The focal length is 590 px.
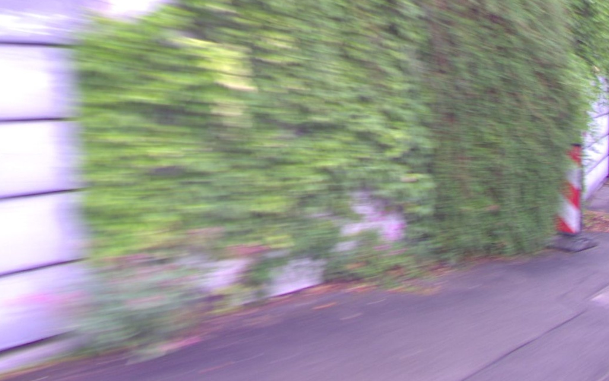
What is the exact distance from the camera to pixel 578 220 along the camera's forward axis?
8.08 meters

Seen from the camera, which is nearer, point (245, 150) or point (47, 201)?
point (47, 201)

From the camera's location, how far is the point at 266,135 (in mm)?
4356

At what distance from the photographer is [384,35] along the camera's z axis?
5.44m

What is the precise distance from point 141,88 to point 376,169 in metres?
2.49

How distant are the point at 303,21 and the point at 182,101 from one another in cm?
118

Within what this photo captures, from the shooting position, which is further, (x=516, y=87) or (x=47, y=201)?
(x=516, y=87)

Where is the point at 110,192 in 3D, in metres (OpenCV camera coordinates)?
(-1.18, 0.02, 3.48)

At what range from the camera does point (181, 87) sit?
3720mm

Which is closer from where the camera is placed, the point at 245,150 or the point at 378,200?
the point at 245,150

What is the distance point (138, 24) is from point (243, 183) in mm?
1350

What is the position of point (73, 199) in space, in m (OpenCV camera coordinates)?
(-1.39, 0.06, 3.42)

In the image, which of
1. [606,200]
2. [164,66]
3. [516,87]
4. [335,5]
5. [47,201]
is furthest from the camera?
[606,200]

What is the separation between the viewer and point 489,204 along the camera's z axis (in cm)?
618

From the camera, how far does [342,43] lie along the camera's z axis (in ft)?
16.1

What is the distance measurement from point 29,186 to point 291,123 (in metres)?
2.13

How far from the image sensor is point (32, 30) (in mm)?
3160

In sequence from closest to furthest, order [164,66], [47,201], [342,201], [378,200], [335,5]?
[47,201] → [164,66] → [335,5] → [342,201] → [378,200]

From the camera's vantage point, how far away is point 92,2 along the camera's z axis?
343 centimetres

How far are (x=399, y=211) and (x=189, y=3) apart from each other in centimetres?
299

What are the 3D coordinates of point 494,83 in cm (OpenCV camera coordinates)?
(189, -104, 612)

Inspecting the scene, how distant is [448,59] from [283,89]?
6.94 feet

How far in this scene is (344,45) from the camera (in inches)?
195
